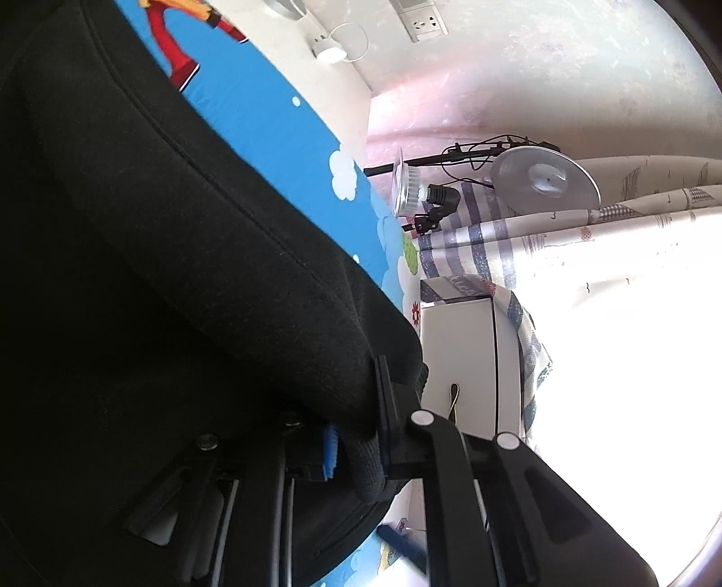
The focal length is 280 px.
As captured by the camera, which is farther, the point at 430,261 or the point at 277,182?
the point at 430,261

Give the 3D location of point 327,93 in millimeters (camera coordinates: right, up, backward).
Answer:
(-55, 339, -373)

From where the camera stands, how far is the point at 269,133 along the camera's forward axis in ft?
0.676

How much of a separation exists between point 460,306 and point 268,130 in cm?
41.8

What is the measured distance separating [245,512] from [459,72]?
78.9 cm

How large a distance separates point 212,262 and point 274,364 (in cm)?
3.3

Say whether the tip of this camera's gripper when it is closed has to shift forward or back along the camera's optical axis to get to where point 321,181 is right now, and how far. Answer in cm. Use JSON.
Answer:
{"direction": "forward", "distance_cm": 14.1}

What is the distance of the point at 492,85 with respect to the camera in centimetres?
49.5

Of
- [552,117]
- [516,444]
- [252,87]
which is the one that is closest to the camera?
[516,444]

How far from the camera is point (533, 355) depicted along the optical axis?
1.223ft

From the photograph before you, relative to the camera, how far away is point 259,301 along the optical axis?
0.069 m

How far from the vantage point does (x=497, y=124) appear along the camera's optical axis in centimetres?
60.4

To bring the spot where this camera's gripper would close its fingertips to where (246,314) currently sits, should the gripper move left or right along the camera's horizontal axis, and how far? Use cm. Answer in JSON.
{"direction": "left", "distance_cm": 2.9}

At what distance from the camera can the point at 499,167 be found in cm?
55.2

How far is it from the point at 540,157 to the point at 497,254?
0.837 ft

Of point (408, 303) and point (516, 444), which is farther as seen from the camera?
point (408, 303)

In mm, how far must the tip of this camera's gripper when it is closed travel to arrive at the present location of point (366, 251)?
232

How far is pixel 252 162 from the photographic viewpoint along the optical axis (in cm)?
18.8

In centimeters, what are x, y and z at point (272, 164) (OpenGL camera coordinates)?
(-7.4, 11.2, -20.9)

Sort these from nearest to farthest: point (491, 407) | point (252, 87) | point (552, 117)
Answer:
point (252, 87), point (491, 407), point (552, 117)

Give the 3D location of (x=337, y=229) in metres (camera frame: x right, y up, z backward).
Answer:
(-0.024, 0.071, -0.289)

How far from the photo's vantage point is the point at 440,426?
0.237 feet

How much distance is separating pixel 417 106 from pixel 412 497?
0.888 m

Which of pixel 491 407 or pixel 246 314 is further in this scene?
pixel 491 407

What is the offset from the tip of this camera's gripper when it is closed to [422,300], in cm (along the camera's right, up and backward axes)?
(11.9, 2.8, -39.2)

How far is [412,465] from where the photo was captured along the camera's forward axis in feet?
0.209
